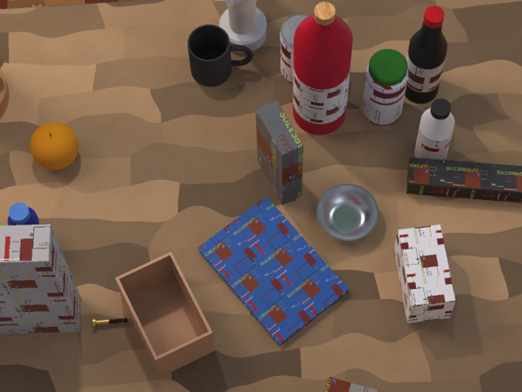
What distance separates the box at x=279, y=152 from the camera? The range from the camera to the box at x=279, y=152 is 6.5 feet.
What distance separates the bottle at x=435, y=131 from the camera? The range from the camera to the bottle at x=435, y=131 is 6.7 feet.
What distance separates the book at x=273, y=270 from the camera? The range from the camera to the book at x=273, y=270 is 6.8 feet.
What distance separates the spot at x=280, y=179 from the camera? The range from the camera to the spot at x=280, y=179 is 6.7 feet.
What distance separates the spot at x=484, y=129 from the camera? The range from the camera to the spot at x=484, y=129 is 7.1 feet.
